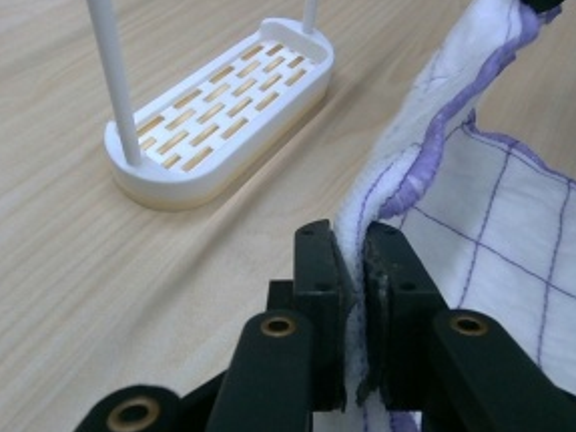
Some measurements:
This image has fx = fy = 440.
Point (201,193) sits 0.227 metres from the camera.
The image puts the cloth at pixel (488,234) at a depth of 0.242 metres.
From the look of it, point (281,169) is 0.257 metres from the camera.
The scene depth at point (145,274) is 0.209 metres.
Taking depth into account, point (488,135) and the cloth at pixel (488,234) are 0.082 metres apart.
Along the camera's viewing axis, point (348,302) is 0.087 metres out.
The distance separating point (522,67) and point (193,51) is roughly 0.264 metres.
